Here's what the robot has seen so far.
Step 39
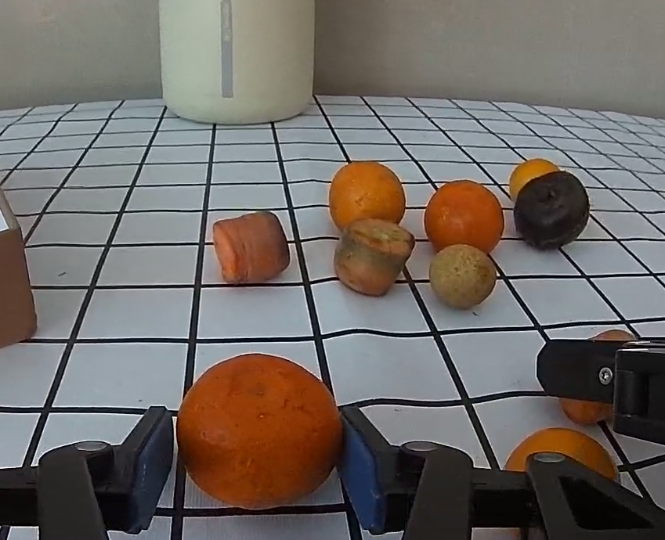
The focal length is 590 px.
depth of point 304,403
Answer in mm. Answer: 133
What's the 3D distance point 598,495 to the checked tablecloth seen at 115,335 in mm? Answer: 180
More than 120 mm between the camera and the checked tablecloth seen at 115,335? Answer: yes
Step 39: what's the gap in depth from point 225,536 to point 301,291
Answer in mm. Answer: 109
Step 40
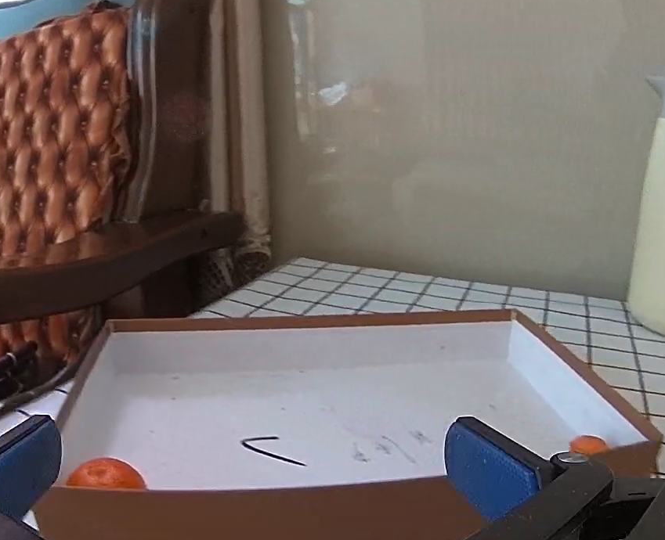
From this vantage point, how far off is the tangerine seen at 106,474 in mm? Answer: 256
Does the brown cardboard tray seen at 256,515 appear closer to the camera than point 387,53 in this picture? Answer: yes
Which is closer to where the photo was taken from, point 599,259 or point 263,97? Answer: point 599,259
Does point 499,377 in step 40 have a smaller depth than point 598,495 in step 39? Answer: no
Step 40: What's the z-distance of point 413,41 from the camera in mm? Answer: 695
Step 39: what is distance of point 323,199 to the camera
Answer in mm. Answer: 337
